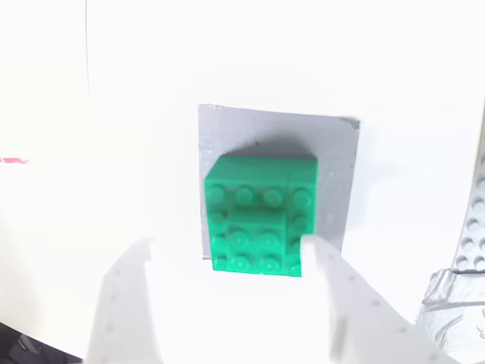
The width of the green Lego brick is 3.0 centimetres.
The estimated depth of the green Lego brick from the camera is 11.5 centimetres.
